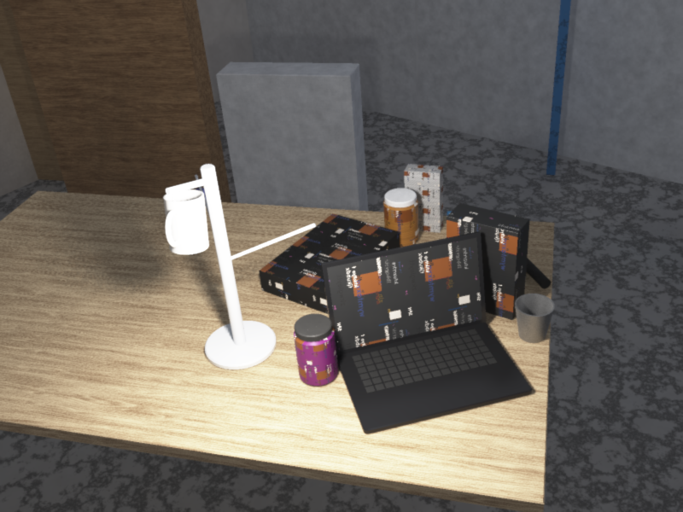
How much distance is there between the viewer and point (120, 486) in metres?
2.413

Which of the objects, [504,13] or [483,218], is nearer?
[483,218]

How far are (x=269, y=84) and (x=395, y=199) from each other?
4.437 ft

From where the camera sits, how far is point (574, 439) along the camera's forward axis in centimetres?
243.9

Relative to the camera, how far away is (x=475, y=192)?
12.843ft

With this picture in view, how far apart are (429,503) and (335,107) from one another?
1527 millimetres

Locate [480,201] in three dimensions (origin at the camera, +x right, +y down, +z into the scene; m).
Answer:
(0.715, -0.279, 3.826)

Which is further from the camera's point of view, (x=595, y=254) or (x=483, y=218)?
(x=595, y=254)

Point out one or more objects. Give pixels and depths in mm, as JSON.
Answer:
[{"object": "cup", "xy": [530, 323], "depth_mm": 1467}, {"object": "box", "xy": [496, 253], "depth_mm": 1505}]

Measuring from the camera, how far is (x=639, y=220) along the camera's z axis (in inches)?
140.06

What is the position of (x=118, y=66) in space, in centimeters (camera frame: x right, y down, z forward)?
(-104.2, -88.7, 346.6)

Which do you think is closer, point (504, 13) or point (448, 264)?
point (448, 264)

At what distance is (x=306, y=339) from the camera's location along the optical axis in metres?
1.379

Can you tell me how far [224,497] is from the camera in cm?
234.5

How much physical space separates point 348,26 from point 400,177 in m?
1.261

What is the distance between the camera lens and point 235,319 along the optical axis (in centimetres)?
150.5

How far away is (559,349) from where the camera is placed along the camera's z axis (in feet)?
9.252

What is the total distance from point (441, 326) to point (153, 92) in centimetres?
243.0
